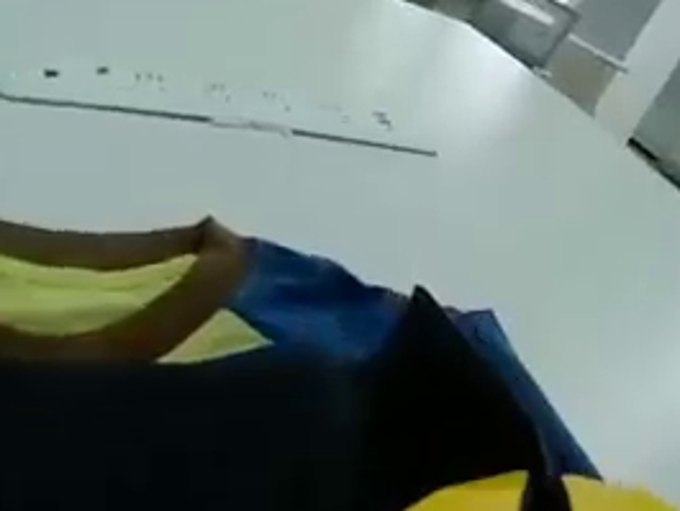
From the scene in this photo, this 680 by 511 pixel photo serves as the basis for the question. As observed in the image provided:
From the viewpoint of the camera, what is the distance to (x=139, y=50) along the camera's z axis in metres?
0.332

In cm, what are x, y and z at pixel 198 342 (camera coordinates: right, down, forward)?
(-4.6, 2.6, 16.6)

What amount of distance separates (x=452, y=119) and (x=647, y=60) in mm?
4076

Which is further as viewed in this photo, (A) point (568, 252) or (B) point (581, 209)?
(B) point (581, 209)

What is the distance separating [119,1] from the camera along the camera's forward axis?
0.394m

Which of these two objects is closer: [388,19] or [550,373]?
[550,373]

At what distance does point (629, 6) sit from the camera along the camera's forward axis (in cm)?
344.2

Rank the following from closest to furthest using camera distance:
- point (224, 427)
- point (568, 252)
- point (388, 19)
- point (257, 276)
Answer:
1. point (224, 427)
2. point (257, 276)
3. point (568, 252)
4. point (388, 19)

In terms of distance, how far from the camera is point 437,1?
9.417 ft

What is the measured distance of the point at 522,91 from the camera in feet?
2.257

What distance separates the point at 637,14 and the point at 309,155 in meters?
4.184

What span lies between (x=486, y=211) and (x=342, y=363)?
0.184m

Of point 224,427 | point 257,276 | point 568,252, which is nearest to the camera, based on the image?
point 224,427

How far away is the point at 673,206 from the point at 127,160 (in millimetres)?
563

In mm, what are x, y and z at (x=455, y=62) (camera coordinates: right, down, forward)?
(136, -244, 647)

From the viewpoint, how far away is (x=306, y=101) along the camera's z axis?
0.361 m

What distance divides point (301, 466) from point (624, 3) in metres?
4.453

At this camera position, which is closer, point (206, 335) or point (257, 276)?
point (206, 335)

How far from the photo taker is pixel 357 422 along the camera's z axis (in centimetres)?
16.0

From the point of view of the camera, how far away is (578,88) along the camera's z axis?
10.748 feet

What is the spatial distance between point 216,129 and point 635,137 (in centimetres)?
501.4

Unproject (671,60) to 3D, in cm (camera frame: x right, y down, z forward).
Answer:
(260.6, -166.0, 362.3)

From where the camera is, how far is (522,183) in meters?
0.393
